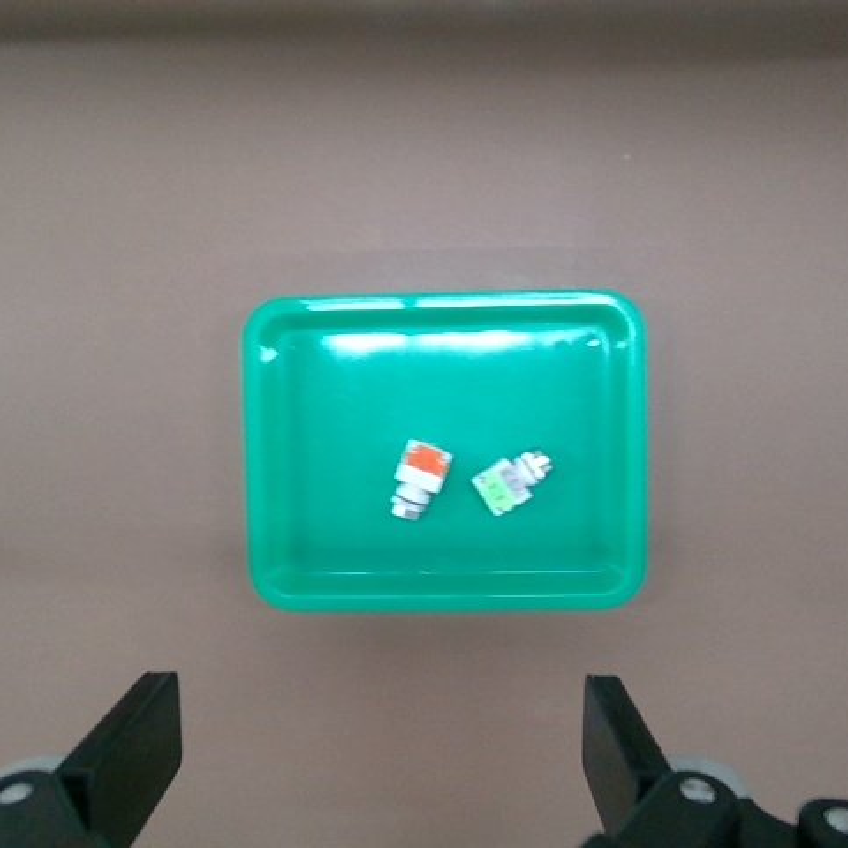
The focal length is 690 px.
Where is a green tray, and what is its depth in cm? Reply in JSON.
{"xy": [490, 375], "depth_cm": 59.0}
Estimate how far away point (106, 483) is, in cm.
61.6
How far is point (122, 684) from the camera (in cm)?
63.2
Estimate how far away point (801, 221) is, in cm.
56.7
